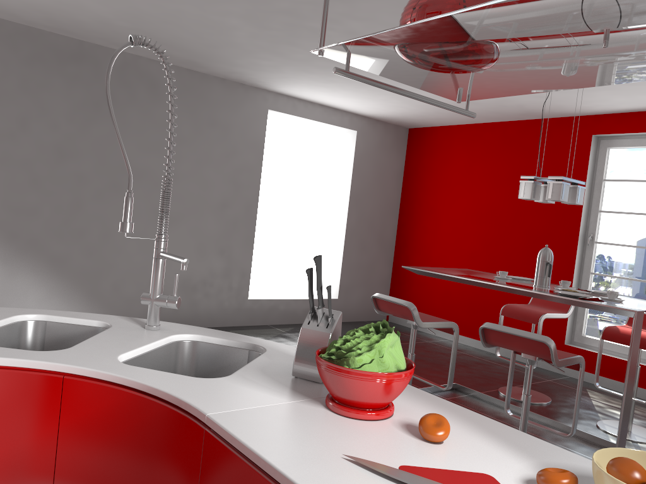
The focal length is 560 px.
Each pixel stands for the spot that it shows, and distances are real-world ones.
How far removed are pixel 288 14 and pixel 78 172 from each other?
98.7 inches

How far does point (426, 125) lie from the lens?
7132 mm

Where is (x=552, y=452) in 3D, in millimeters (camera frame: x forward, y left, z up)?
(1147, -470, -433)

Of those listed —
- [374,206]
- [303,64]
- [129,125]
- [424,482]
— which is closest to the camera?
[424,482]

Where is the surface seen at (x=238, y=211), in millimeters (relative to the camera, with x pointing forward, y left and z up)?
(6008, 911, 329)

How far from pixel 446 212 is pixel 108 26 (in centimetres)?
427

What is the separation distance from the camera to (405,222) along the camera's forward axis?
741 centimetres

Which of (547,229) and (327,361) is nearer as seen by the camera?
(327,361)

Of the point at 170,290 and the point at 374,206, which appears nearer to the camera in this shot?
the point at 170,290

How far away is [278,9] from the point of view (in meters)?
3.61

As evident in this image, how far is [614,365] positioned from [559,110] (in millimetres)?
2501

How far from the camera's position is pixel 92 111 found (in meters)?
4.99

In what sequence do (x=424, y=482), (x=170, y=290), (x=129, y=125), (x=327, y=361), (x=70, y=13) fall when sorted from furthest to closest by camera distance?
1. (x=170, y=290)
2. (x=129, y=125)
3. (x=70, y=13)
4. (x=327, y=361)
5. (x=424, y=482)

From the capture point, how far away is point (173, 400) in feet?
4.06

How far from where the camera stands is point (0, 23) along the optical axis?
4.50m

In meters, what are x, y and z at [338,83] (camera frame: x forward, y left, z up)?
(5.41, -0.15, 1.53)

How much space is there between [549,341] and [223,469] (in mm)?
2031

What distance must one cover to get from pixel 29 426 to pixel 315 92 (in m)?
5.02

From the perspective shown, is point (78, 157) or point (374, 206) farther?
point (374, 206)

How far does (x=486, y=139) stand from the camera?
6.49 metres

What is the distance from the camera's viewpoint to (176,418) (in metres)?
1.23

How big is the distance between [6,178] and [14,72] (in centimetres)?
87

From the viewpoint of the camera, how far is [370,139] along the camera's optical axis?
23.2 ft
